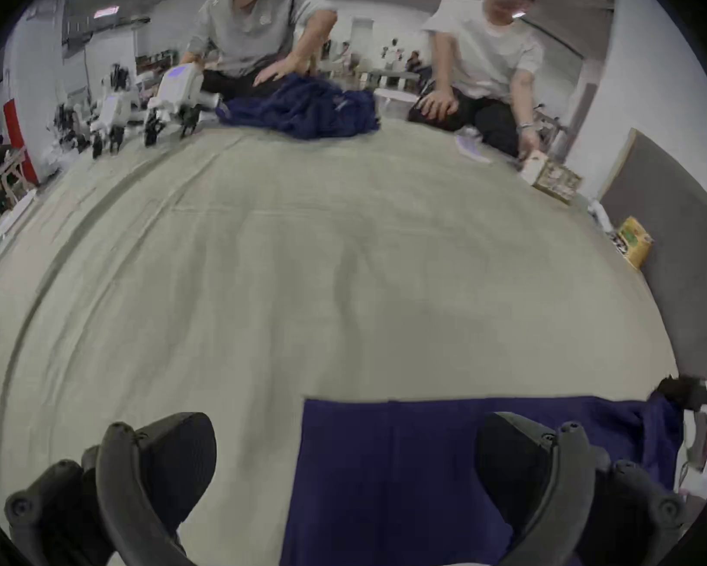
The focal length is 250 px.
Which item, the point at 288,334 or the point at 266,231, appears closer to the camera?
the point at 288,334

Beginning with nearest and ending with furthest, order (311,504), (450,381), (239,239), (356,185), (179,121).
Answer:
(311,504) → (450,381) → (239,239) → (356,185) → (179,121)

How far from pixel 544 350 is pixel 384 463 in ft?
0.566

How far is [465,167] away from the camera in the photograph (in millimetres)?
397

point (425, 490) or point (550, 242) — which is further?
point (550, 242)

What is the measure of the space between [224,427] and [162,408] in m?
0.047

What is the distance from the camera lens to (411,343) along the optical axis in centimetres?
16.3

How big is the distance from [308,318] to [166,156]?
43.1 centimetres

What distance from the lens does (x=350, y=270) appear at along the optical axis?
0.647ft

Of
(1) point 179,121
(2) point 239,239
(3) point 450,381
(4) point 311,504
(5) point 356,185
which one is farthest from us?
(1) point 179,121

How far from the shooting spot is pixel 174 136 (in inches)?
15.05

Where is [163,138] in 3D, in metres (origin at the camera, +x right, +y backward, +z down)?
(-0.419, -0.382, -0.335)

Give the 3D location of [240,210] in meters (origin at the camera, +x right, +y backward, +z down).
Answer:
(-0.116, -0.232, -0.077)

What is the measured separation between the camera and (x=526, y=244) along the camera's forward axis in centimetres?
27.0

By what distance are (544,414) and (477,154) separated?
0.540 meters

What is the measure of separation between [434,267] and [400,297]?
0.170ft

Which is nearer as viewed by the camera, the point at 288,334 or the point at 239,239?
the point at 288,334

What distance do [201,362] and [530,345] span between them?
0.258 metres

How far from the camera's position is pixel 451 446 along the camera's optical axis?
0.393 feet

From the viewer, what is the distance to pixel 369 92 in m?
0.434

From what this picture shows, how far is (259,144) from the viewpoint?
0.352 metres

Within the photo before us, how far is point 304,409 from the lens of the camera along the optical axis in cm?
12.7

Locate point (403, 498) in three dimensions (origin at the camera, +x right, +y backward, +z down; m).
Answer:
(0.029, -0.099, 0.118)
